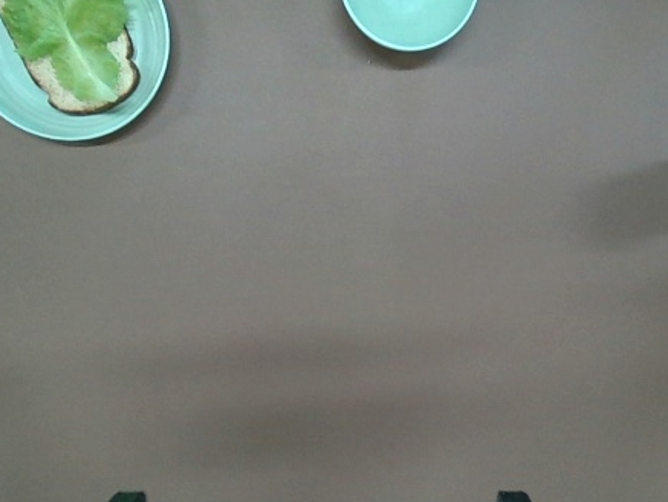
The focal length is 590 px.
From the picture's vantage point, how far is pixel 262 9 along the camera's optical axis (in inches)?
24.18

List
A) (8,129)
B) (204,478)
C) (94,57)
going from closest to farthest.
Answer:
(94,57) → (8,129) → (204,478)

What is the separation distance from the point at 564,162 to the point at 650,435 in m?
0.338

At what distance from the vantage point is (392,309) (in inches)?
25.47

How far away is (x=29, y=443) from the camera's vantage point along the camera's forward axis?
0.648 meters

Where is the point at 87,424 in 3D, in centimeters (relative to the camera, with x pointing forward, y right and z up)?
(64.8, -26.8, -19.0)

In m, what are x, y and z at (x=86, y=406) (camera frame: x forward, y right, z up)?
(0.646, -0.269, -0.169)

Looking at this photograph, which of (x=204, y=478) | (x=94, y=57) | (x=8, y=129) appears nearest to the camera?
(x=94, y=57)

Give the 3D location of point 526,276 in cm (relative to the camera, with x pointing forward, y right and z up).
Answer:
(64.8, 21.4, -2.8)

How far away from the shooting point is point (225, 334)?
643mm

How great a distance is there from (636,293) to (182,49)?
55.8 cm

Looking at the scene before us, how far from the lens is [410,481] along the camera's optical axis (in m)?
0.666

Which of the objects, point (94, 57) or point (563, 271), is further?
point (563, 271)

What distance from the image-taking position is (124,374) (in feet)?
2.112

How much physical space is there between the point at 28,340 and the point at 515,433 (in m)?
0.548

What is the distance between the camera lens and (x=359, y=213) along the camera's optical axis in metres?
0.636

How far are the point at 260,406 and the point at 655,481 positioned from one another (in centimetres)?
47.8

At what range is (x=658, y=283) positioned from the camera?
654 millimetres

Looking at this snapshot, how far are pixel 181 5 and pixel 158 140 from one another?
135 mm

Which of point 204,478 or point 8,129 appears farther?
point 204,478

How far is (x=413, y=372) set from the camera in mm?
654

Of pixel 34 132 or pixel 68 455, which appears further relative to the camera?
pixel 68 455

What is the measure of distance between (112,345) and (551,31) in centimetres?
57.4
